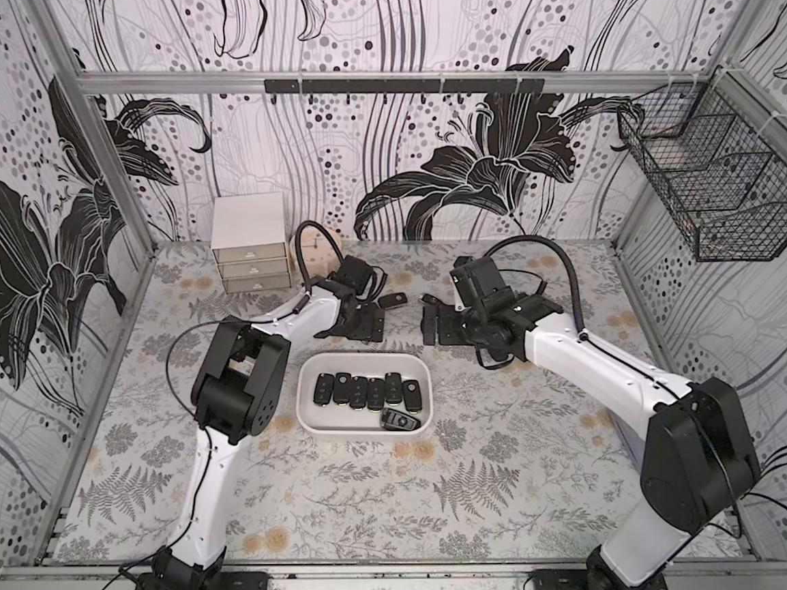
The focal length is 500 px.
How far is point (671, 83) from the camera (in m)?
0.92
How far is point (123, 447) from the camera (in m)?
0.91
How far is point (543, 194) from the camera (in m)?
1.18
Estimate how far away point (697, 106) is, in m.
0.96
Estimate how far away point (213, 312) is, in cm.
110.9
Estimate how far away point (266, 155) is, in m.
1.08
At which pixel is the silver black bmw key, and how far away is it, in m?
(391, 417), 0.926 m
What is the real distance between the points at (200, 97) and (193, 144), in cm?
10.8
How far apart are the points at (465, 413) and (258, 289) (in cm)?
52.2
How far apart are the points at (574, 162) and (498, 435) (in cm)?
62.3
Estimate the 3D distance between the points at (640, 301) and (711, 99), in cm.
45.9
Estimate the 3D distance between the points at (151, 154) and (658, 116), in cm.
104.4
